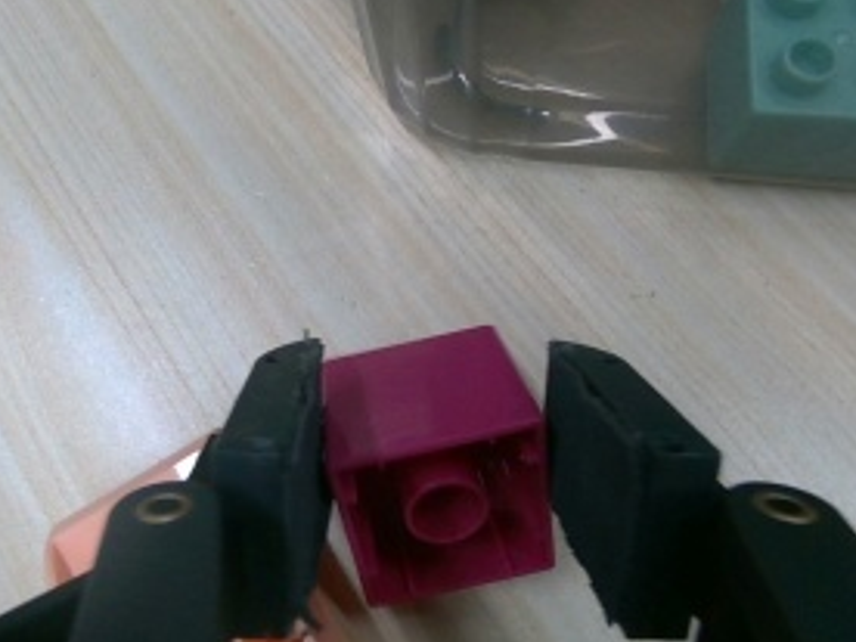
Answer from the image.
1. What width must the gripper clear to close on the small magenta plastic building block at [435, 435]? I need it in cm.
Approximately 2.6 cm
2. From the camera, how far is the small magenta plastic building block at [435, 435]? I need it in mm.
Approximately 83 mm
